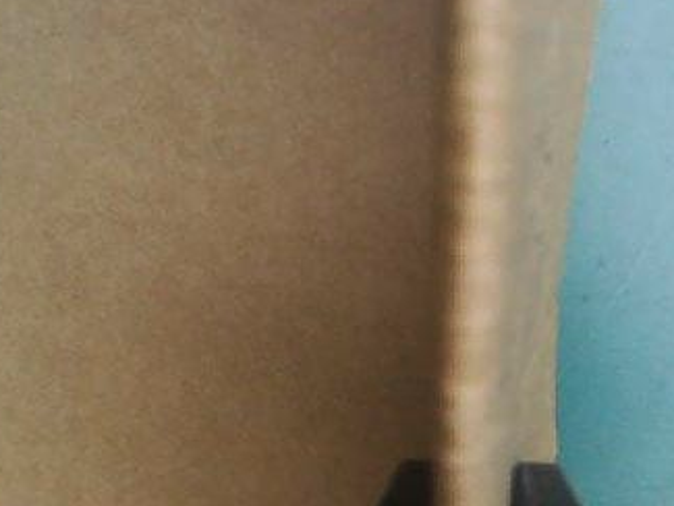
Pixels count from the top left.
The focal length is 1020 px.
distance the spot at pixel (x=590, y=370) and the spot at pixel (x=627, y=326)
In cm, please. about 1.5 centimetres
How far back from the lens is the spot at pixel (x=670, y=54)? In cm, please. about 25.2 centimetres
The spot at pixel (x=608, y=312) is how far from the camera? In cm, please. about 25.3 centimetres
How far would I have to move to get from the spot at pixel (x=635, y=77) to the spot at pixel (x=670, y=54) in a straight line? In cm, please. about 1.0 centimetres
Depth to the spot at pixel (x=590, y=370), please. In cm, please. about 25.3 centimetres
